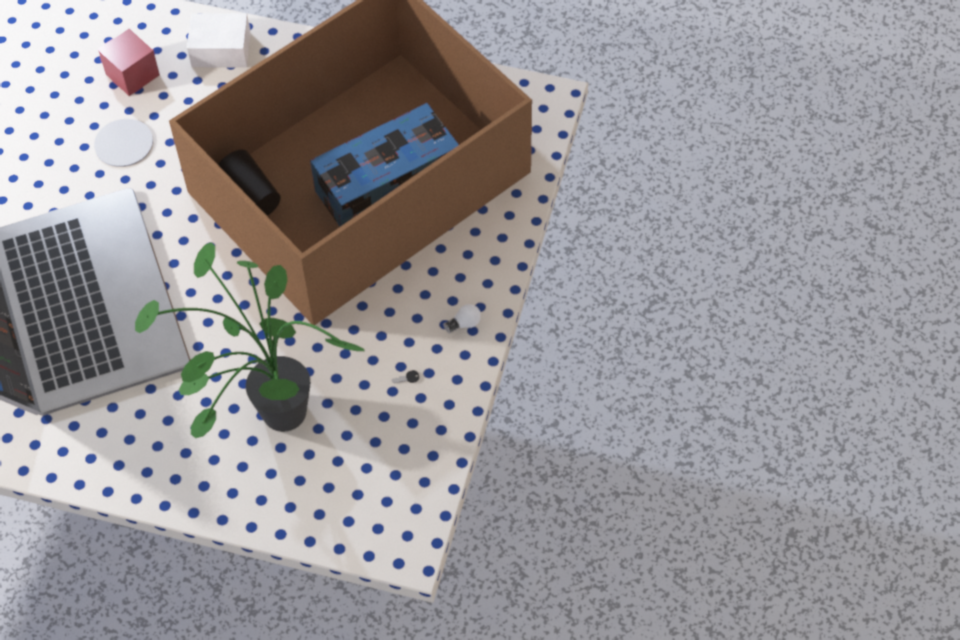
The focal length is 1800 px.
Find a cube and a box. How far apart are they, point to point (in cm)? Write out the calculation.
Cube: at (129, 62), depth ≈ 266.8 cm
Box: at (379, 162), depth ≈ 254.2 cm
Offset in the image plane ≈ 40.9 cm
Depth offset = 266.8 - 254.2 = 12.6 cm
Total distance = sqrt(offset in the image plane^2 + depth offset^2) = sqrt(40.9^2 + 12.6^2) = 42.8 cm
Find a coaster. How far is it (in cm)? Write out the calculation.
Position in the image: (123, 142)
Opposite edges: (94, 143), (152, 143)
Span in the image = 152 - 94 = 58 px
Real span ≈ 8.6 cm
Distance = focal length * real span / span in the image = 1800 * 8.6 / 58 = 266.9 cm
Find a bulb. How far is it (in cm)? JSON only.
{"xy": [464, 318], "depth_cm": 246.8}
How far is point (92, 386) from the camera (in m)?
2.439
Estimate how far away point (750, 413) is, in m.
3.145
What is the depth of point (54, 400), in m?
2.429
